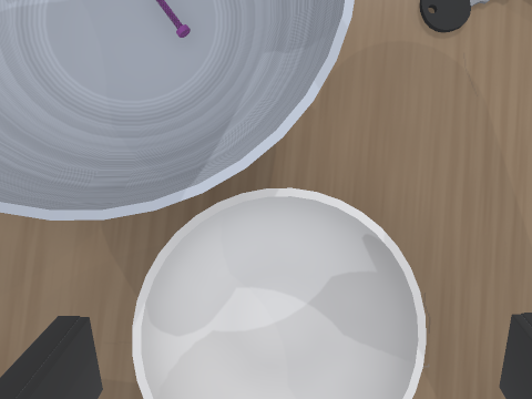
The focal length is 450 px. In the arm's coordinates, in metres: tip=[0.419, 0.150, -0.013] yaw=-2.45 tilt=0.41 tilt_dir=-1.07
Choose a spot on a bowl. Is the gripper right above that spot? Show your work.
Bowl: at (279, 305)
Going straight down, the gripper lands at: (283, 295)
Offset right in the image ≈ -0.001 m
Offset up in the image ≈ -0.004 m
Image right, in the arm's axes = (cos(yaw), sin(yaw)) = (cos(-2.45), sin(-2.45)) = (-0.770, -0.638)
Image up, in the arm's axes = (-sin(yaw), cos(yaw)) = (0.638, -0.770)
Move = offset right × image right + offset up × image up = -0.001 × (-0.770, -0.638) + (-0.004) × (0.638, -0.770) = (-0.002, 0.004) m
Target = tip + move = (0.419, 0.150) + (-0.002, 0.004) = (0.417, 0.154) m
Length of the move = √((-0.002)² + 0.004²) = 0.004 m
Lined up (within 0.02 m)? 0.004 < 0.02, so yes
